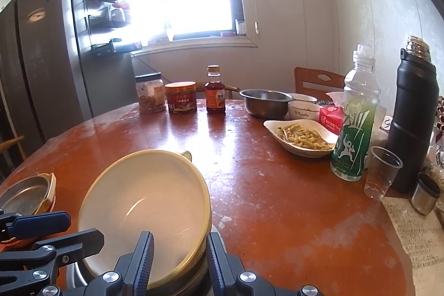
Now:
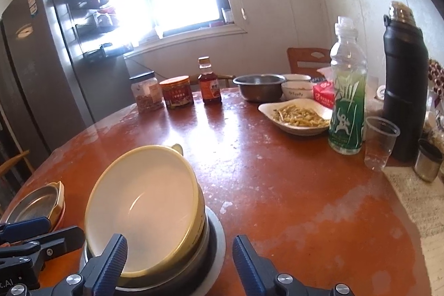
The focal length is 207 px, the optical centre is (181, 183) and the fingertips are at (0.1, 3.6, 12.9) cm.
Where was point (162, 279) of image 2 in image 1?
[168, 293]
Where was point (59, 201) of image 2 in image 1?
[49, 194]
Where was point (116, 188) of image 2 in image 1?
[115, 190]
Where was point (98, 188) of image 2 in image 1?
[96, 186]
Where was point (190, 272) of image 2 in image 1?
[190, 290]
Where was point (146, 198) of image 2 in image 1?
[147, 203]
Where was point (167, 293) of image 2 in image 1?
out of view
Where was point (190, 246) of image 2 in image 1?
[196, 261]
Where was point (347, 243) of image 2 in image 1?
[344, 269]
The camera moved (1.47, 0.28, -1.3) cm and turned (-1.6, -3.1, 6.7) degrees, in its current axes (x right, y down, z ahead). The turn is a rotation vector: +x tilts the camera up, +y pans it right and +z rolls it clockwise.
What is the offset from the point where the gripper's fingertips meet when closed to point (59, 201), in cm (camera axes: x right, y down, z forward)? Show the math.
Match in image 1: (49, 194)
Lens distortion: too large to triangulate
Estimated depth: about 27.1 cm
Right of the camera: about -18.5 cm
Down from the camera: about 2.7 cm
Offset = (right, down, depth) - fingertips = (-18.5, 2.7, 27.1) - (0.1, 3.6, 12.9) = (-18.6, -0.9, 14.2) cm
Between the fingers? no
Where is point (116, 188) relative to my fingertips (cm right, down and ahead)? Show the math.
Match in image 1: (115, 190)
Lens distortion: small
With the camera's turn undone = (115, 190) rotated by (1.6, 3.1, -6.7) degrees = (128, 191)
Shift in x = 128 - 116 = 12 px
Pixels from centre = 128 - 181 = -53 px
Depth = (focal length * move right - pixels from centre * move ahead) / shift = (207 * 1.47 - (-53) * (-1.3)) / 12 = (304.29 - 68.9) / 12 = 235.39 / 12 = 19.6 cm
Right of the camera: about -6.4 cm
Down from the camera: about 0.4 cm
Offset = (right, down, depth) - fingertips = (-6.4, 0.4, 19.6) - (0.1, 3.6, 12.9) = (-6.5, -3.2, 6.7) cm
Between the fingers? no
